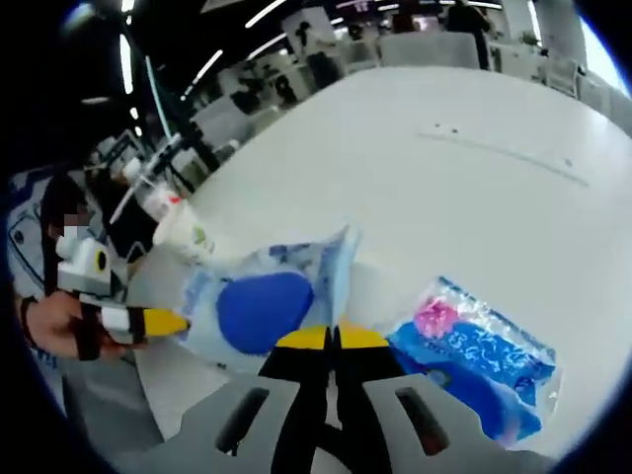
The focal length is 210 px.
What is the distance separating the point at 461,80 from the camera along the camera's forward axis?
0.374 meters

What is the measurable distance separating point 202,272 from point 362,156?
0.260 m

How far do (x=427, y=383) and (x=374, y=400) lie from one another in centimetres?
1.9

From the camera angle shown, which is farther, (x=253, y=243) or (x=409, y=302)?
(x=253, y=243)

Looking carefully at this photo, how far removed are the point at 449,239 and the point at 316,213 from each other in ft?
0.473

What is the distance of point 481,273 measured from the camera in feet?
0.423

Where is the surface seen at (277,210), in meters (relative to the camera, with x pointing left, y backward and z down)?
(0.062, -0.269, -0.028)

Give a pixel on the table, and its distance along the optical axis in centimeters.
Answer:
(444, 148), 22.9 centimeters

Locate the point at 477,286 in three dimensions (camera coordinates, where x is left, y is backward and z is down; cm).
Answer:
(-11.5, -12.5, 4.1)

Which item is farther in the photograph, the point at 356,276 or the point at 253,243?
the point at 253,243

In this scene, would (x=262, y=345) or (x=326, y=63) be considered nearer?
(x=262, y=345)

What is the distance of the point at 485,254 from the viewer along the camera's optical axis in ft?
0.446

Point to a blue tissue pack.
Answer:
(484,351)

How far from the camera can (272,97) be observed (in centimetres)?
336.6

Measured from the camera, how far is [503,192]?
0.520 feet

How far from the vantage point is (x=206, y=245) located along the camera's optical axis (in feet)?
0.775

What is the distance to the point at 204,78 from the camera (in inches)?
111.12

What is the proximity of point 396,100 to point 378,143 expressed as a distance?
0.199m

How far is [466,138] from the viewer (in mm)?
226
